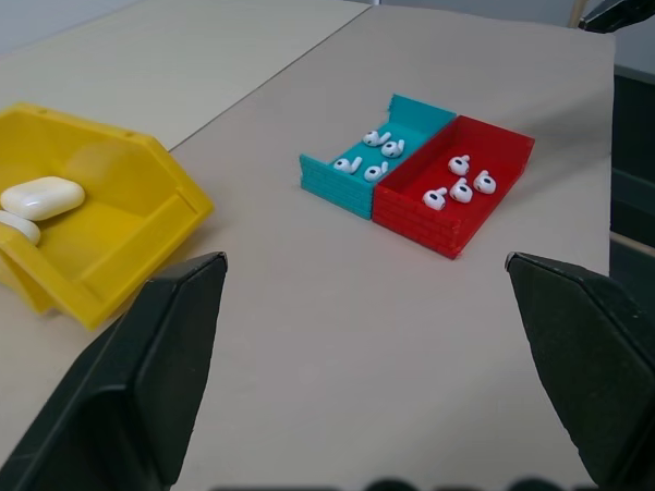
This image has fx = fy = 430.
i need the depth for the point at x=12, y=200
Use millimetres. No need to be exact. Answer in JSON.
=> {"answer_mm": 305}
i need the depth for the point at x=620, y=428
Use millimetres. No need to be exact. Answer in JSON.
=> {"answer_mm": 65}
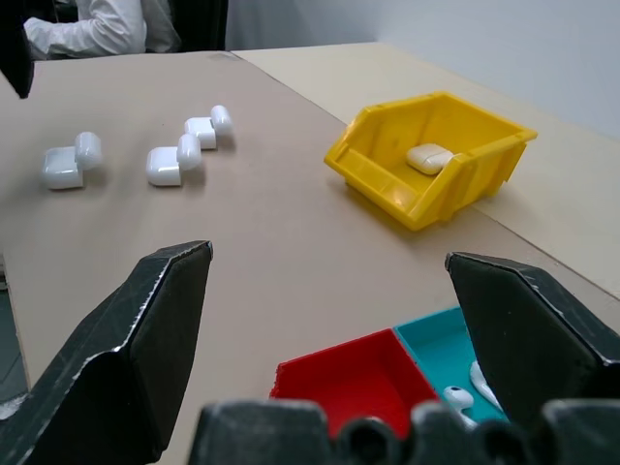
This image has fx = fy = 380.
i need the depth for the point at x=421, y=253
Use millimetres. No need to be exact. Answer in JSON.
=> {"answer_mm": 321}
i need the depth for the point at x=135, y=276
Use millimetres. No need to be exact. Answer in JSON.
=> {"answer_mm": 70}
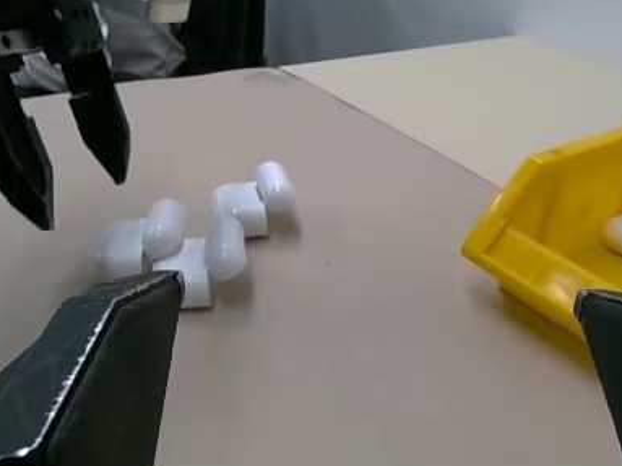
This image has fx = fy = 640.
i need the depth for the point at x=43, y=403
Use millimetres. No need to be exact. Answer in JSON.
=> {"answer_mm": 61}
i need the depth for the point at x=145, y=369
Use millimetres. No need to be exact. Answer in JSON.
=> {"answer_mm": 83}
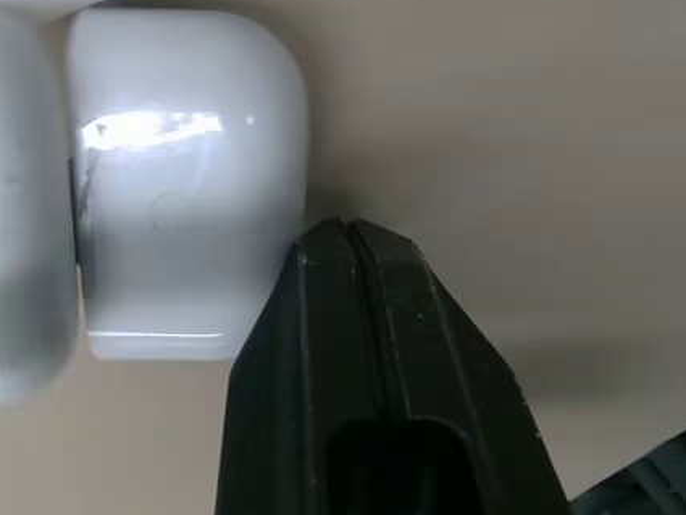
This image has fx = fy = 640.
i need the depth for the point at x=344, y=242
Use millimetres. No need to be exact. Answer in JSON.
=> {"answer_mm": 90}
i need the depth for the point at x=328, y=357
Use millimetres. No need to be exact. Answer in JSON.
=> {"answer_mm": 66}
